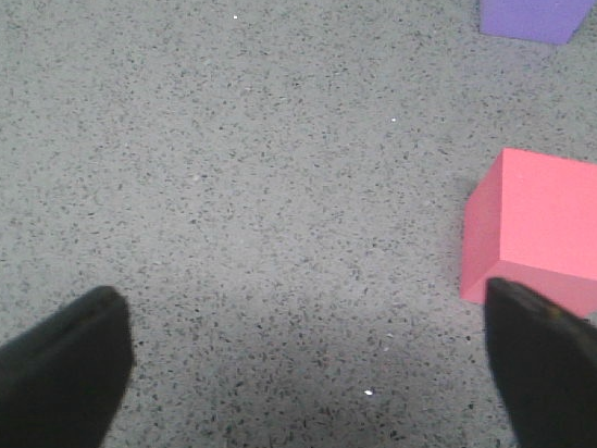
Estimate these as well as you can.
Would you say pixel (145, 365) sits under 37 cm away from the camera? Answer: yes
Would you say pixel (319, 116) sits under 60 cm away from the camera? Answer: yes
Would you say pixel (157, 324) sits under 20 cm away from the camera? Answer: no
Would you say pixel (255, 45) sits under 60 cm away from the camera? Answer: yes
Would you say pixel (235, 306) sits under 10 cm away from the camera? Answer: no
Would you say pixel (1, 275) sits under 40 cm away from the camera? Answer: yes
